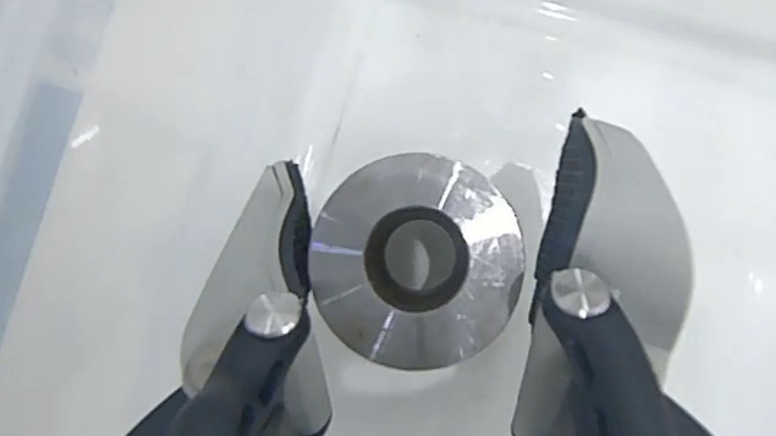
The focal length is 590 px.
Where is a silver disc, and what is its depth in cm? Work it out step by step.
Location: (417, 244)
Endpoints: (309, 261), (523, 261)
Span in pixels = 523 - 309 = 214 px
Physical span ≈ 3.8 cm
Depth = focal length · physical span / span in pixels = 590 · 3.8 / 214 = 10.5 cm
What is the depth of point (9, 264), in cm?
6.2
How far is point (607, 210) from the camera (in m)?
0.099
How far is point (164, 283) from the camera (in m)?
0.139
